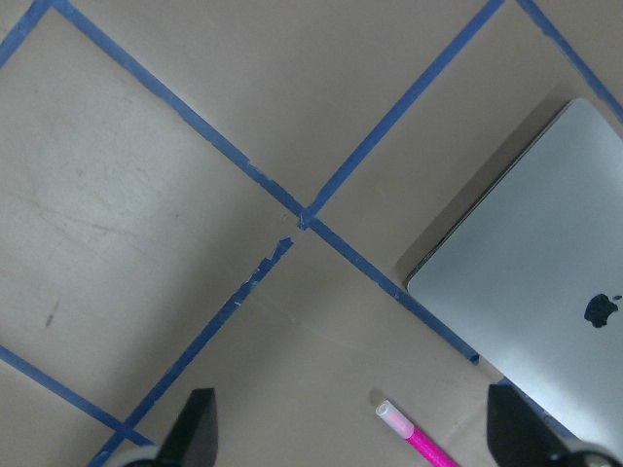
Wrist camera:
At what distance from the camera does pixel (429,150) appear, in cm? 36.7 cm
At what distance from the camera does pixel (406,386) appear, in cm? 40.8 cm
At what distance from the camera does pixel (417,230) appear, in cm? 38.0 cm
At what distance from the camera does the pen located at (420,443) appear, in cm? 40.6 cm
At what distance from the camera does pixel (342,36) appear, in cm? 34.2 cm
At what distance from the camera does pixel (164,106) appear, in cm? 33.7 cm
